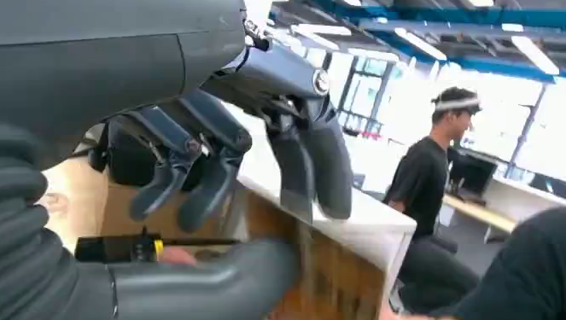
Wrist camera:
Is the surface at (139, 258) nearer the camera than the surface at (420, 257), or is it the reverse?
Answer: The surface at (139, 258)
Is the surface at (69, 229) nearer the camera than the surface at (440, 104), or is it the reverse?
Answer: The surface at (69, 229)
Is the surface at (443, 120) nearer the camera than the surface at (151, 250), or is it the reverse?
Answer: The surface at (151, 250)
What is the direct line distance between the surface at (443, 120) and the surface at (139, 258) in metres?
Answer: 1.55 m
